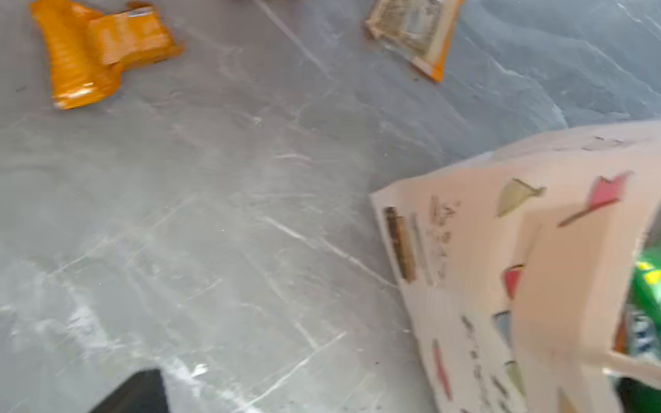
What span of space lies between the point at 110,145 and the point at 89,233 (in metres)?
0.052

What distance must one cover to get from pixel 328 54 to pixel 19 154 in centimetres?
21.0

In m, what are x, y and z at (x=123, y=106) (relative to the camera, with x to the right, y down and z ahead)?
(-0.132, -0.064, 0.365)

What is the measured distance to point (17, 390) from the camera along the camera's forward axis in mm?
323

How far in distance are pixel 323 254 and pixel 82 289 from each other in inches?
5.56

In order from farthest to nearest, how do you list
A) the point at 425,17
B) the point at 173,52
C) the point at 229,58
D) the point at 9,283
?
the point at 425,17
the point at 229,58
the point at 173,52
the point at 9,283

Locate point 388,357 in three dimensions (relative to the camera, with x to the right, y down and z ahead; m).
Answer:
(0.043, 0.094, 0.383)

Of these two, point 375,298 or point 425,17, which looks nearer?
point 375,298

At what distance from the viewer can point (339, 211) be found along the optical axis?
0.394 meters

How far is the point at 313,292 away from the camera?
1.238 ft

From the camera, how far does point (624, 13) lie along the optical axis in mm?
553

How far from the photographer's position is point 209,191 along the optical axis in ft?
1.214

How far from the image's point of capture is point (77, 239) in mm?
343

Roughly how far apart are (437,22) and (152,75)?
0.775 feet

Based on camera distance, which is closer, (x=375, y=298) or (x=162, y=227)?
(x=162, y=227)

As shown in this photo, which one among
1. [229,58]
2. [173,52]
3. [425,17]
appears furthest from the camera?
[425,17]

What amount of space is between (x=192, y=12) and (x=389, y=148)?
0.578 feet

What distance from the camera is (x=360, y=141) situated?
16.20 inches

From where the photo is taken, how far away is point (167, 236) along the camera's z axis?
35.8 cm

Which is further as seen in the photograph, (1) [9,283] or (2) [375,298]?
(2) [375,298]

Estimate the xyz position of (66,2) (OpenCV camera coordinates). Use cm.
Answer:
(-16.6, -12.5, 35.3)

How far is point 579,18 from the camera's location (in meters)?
0.525

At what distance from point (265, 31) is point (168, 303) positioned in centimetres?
19.2
